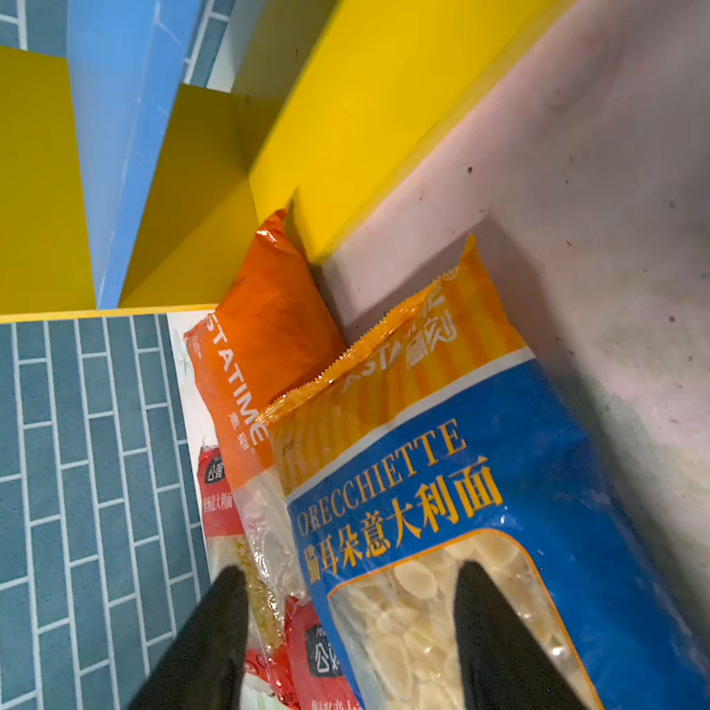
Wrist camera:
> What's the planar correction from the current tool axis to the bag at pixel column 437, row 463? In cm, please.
3.8 centimeters right, 3.4 centimeters down.
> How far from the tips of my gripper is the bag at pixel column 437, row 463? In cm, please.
About 8.7 centimeters.
